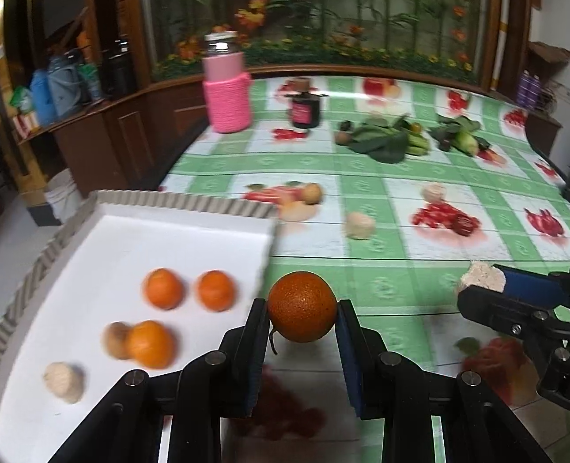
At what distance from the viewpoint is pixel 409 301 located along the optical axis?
20.1 cm

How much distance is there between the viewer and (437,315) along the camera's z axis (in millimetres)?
188

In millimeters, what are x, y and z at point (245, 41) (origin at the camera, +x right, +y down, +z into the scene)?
(-199, -894, 1043)

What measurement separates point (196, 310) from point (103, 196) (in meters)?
0.185

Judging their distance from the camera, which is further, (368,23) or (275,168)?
(368,23)

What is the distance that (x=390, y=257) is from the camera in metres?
0.237

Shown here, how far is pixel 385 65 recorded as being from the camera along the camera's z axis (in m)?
1.076

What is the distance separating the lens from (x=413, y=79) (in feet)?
3.423

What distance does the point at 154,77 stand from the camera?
1109 millimetres

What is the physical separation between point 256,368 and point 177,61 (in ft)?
4.739

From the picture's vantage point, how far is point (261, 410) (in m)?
0.147

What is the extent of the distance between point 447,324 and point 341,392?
0.102 meters

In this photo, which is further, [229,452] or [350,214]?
[350,214]

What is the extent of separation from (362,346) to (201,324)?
14.1cm

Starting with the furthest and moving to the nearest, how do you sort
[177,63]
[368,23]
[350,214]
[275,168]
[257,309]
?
[177,63]
[368,23]
[275,168]
[350,214]
[257,309]

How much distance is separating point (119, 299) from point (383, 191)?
0.306 m

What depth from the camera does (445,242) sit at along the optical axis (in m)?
0.247

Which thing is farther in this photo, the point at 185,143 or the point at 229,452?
the point at 185,143

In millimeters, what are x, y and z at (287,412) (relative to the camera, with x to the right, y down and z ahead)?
(0, 115, 145)

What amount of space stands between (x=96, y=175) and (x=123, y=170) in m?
0.196

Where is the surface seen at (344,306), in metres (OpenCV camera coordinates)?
(0.025, 0.032, 0.110)

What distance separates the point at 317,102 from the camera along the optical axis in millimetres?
433

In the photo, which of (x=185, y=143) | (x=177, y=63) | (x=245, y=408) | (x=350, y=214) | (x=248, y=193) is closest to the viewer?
(x=245, y=408)
